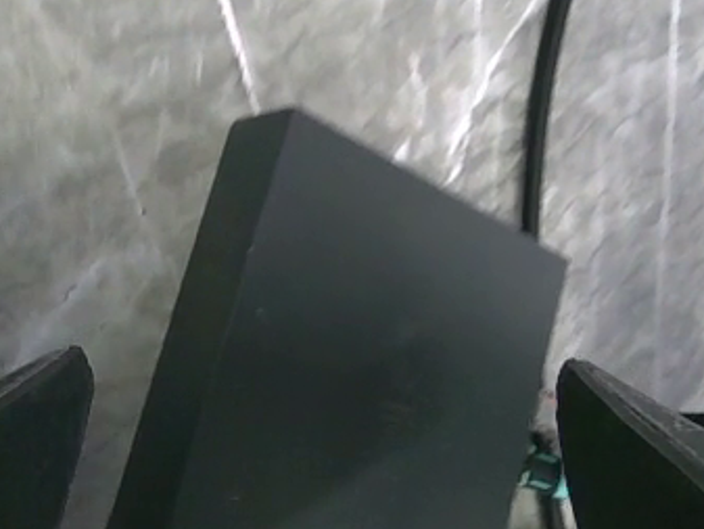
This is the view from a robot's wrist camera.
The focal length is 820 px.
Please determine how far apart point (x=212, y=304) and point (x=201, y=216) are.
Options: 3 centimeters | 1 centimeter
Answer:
3 centimeters
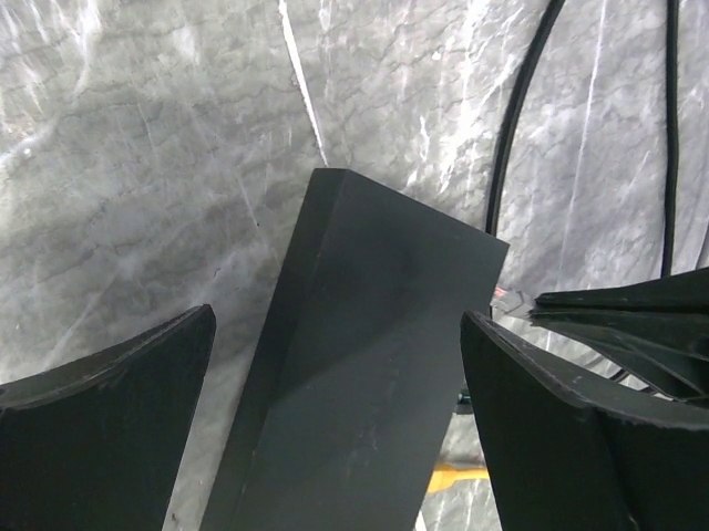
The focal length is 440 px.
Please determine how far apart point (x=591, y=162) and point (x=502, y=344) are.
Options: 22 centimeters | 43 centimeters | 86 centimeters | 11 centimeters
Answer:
22 centimeters
